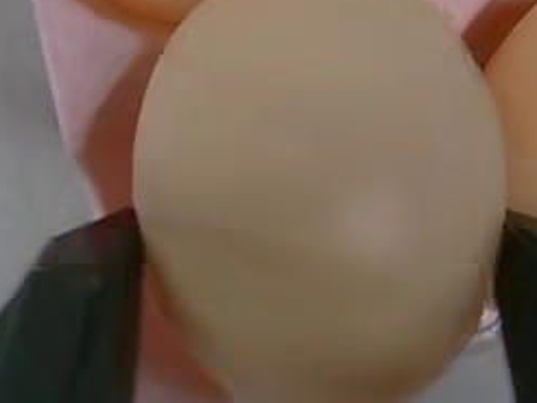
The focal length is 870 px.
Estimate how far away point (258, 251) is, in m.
0.085
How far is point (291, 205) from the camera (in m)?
0.083
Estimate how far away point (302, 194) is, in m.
0.083
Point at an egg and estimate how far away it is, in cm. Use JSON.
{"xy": [317, 184], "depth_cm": 8.2}
